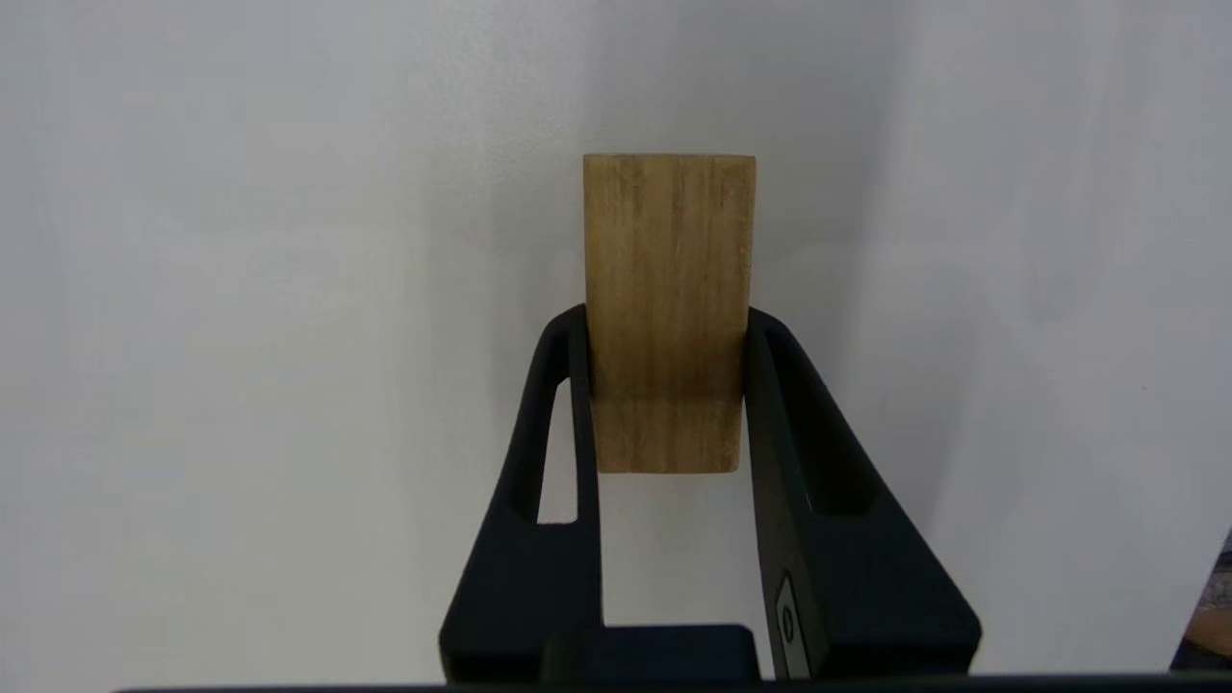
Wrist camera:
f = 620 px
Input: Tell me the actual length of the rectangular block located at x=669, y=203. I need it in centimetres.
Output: It measures roughly 5.7 cm.
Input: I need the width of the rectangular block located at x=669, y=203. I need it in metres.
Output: I'd put it at 0.027 m.
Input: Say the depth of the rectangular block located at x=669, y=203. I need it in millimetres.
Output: It's 99 mm away.
